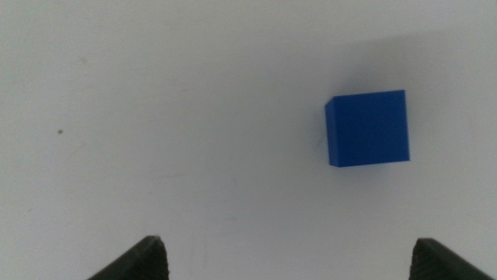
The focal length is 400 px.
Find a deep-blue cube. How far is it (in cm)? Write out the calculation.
Location: (365, 116)
Edges: (364, 93), (370, 164)
Span in the image = √((370 − 364)² + (164 − 93)²) = 71 px
Physical span ≈ 4.8 cm
Depth = focal length × physical span ÷ span in the image = 400 × 4.8 ÷ 71 = 27.0 cm
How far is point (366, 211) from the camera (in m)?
0.32
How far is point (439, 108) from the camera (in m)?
0.32
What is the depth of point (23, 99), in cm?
33.1
